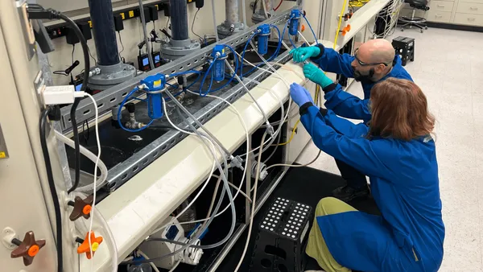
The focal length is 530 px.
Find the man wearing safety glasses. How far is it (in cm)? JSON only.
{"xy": [345, 103], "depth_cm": 301.6}
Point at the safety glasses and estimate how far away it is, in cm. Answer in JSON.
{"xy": [366, 63], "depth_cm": 294.0}
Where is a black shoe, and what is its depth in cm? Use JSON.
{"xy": [349, 193], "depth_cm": 332.1}
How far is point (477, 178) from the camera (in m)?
3.585
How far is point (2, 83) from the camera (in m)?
1.497
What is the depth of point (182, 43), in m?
2.512
